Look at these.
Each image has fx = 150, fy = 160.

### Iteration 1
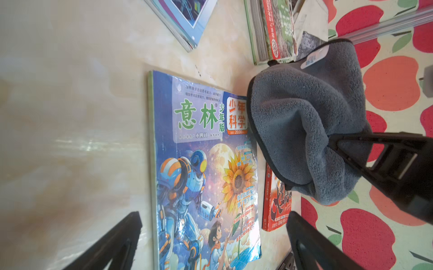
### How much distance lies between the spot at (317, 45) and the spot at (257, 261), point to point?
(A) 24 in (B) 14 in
A

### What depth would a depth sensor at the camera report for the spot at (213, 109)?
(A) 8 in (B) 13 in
A


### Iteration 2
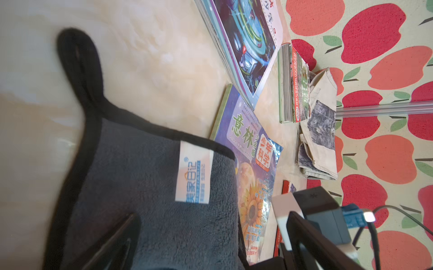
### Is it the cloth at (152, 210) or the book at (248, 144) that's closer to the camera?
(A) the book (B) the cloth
B


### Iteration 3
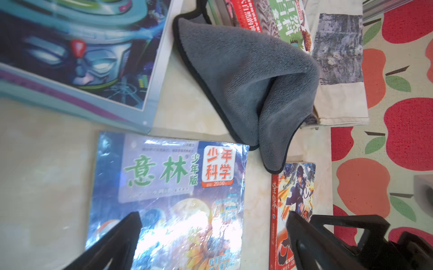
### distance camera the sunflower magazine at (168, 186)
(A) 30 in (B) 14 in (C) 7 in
C

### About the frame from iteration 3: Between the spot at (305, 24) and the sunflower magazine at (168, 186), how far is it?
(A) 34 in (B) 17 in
B

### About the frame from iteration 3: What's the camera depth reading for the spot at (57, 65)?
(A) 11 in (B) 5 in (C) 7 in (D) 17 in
B

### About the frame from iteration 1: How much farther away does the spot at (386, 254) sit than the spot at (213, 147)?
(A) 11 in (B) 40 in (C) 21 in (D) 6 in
A

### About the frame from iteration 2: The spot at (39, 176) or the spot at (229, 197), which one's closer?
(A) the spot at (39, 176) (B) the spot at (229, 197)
A

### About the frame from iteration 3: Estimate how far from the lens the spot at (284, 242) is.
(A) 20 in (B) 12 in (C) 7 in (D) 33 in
B

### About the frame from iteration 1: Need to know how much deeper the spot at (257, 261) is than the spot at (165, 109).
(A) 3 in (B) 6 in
B

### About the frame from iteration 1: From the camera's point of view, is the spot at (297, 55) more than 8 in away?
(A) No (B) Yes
B

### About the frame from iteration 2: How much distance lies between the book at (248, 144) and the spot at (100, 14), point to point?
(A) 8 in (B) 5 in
A

